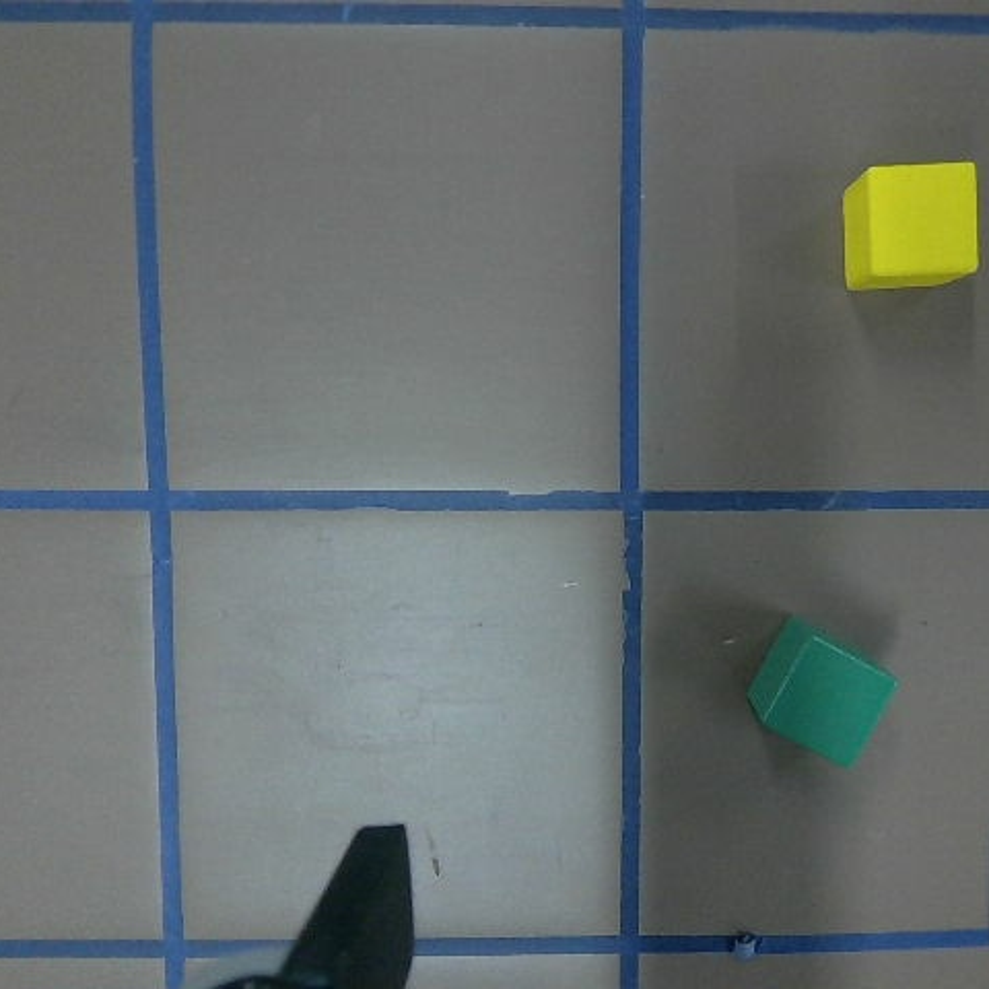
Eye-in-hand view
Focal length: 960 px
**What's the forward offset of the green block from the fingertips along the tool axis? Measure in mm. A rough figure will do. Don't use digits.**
Two hundred eighty-five millimetres

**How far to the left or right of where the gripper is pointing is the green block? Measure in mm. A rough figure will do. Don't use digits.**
Eighty-one millimetres to the right

